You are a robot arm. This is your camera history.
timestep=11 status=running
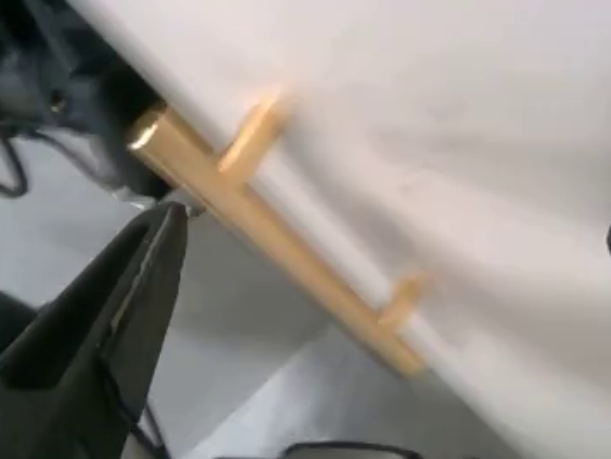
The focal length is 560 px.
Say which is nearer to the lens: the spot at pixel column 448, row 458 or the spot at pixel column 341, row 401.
The spot at pixel column 448, row 458.
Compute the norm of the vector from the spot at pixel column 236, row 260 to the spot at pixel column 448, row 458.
46.3cm.
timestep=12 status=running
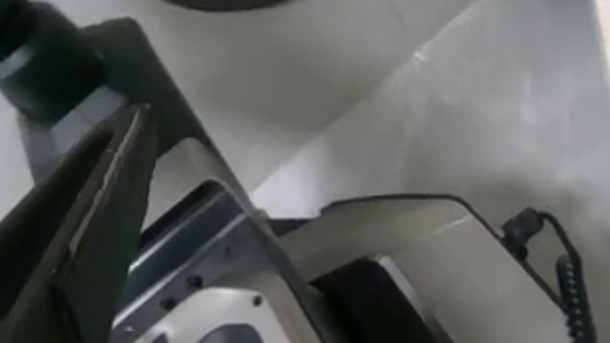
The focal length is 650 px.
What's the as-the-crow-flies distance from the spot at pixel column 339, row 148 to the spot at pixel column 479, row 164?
26.9cm.
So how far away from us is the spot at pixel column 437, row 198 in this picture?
71.3cm.
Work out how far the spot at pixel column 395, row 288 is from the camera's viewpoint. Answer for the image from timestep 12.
66.8cm.
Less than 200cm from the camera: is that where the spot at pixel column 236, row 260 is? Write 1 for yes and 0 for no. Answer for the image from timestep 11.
1
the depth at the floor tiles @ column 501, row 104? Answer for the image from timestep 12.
104.1cm.
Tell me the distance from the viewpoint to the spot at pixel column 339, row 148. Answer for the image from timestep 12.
118.3cm.
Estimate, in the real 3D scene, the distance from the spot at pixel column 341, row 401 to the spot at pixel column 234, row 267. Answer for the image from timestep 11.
33.4cm.
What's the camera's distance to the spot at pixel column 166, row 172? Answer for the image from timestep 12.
52.2cm.
